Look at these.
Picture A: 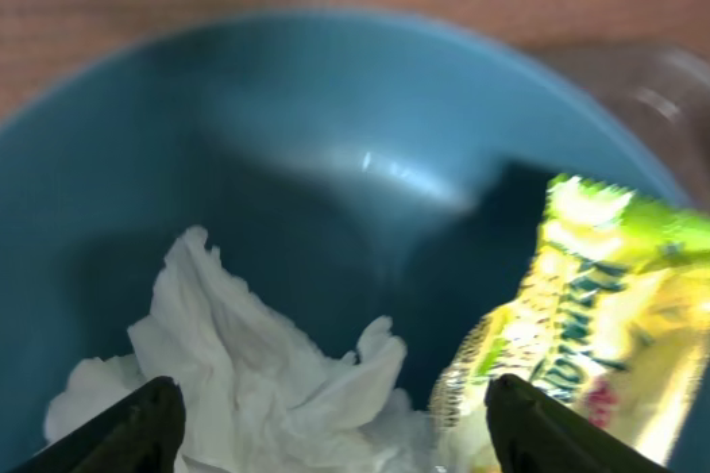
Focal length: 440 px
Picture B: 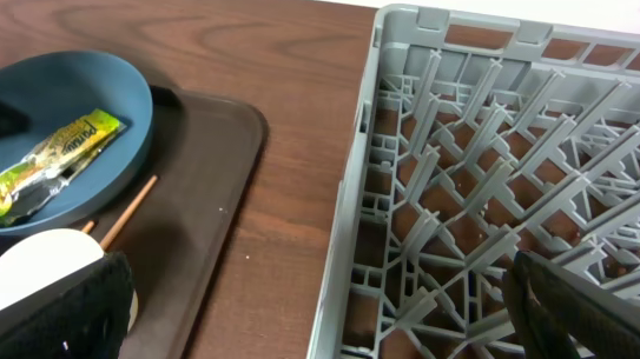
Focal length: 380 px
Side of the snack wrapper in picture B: left.
